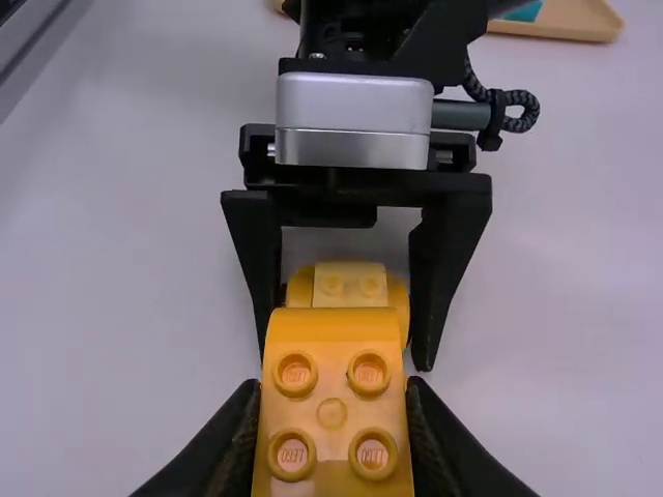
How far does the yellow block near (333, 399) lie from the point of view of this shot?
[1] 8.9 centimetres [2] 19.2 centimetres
1
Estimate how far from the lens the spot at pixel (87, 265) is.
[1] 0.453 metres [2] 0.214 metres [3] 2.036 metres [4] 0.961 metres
2
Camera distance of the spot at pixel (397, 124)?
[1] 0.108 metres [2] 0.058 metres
1
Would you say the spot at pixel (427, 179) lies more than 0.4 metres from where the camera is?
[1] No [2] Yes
1
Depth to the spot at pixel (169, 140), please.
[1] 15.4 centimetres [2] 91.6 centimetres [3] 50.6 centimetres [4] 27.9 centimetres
4
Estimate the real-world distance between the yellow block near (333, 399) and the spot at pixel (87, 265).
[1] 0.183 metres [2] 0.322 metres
1
